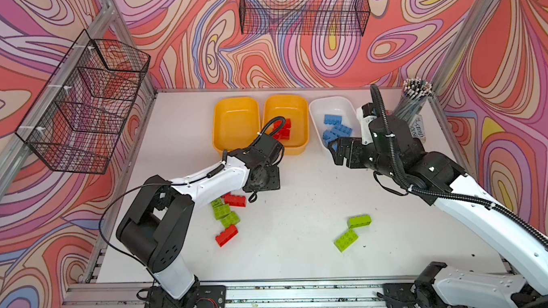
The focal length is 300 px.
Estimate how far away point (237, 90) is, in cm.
129.7
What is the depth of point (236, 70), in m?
1.22
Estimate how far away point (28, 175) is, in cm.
66.3
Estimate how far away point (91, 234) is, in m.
0.87
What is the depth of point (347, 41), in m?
1.13
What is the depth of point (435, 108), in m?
1.23
